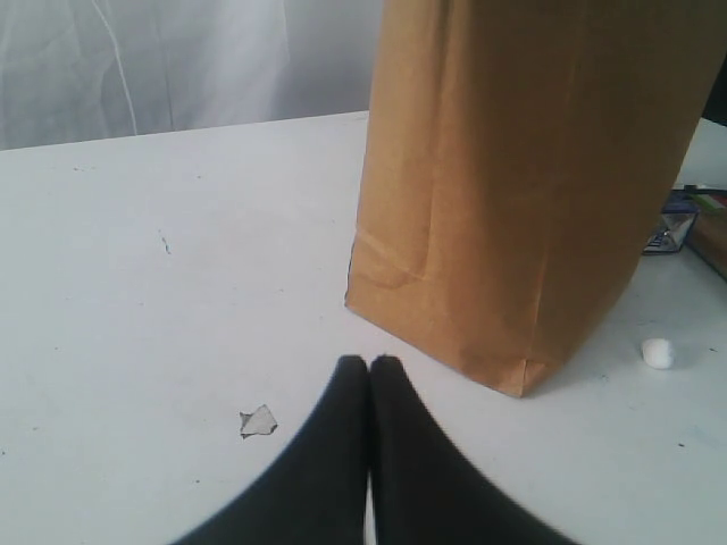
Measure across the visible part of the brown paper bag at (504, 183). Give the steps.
True size: about 18.5 cm
Endpoints: (365, 166), (661, 203)
Size in pixels = sqrt((661 - 365)^2 + (203 - 166)^2) = 298 px
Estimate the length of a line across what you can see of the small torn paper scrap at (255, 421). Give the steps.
True size: about 1.8 cm
Endpoints: (242, 424), (274, 418)
Size in pixels = sqrt((274 - 242)^2 + (424 - 418)^2) = 33 px
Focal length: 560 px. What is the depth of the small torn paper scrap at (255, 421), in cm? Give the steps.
Depth = focal length * true size / size in pixels = 560 * 1.8 / 33 = 30.5 cm
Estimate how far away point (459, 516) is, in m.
0.064
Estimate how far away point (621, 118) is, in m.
0.296
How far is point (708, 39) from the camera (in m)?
0.305
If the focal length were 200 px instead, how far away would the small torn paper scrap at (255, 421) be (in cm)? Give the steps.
Depth = focal length * true size / size in pixels = 200 * 1.8 / 33 = 10.9 cm
